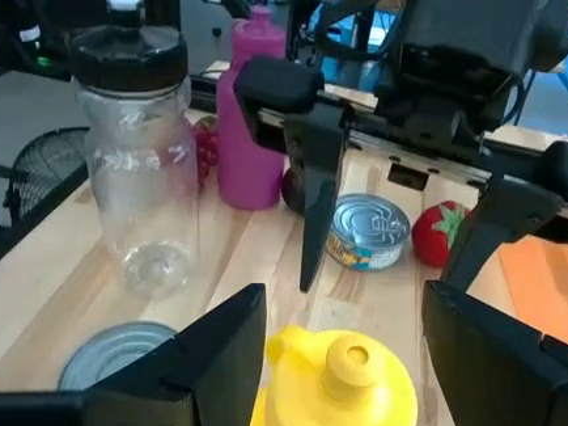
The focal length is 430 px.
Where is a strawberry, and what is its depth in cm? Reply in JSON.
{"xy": [436, 224], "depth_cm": 40.3}
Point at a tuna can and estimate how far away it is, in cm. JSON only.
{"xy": [369, 228], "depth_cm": 42.1}
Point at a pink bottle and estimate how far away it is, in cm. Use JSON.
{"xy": [250, 172], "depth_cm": 43.4}
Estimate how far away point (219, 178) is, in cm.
45.7
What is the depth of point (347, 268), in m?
0.420
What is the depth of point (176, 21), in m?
0.547
